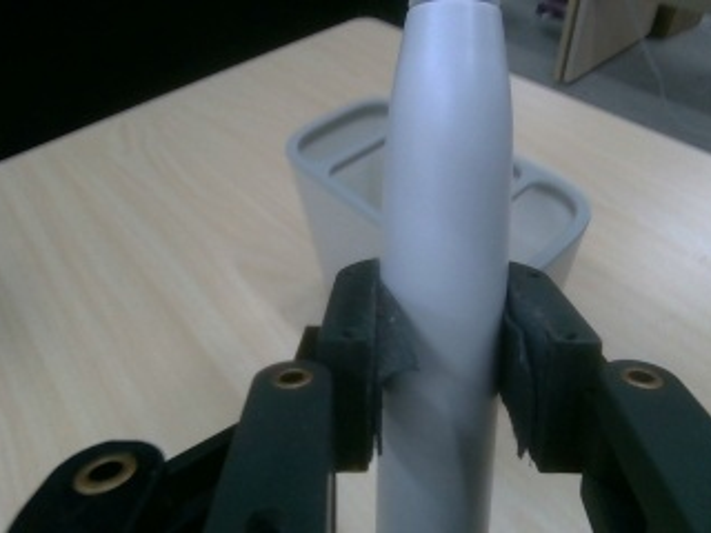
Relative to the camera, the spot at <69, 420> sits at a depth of 0.29 meters.
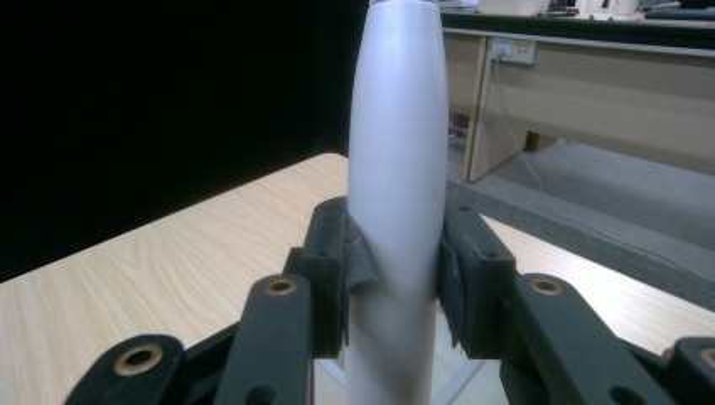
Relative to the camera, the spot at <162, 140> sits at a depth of 0.67 meters.
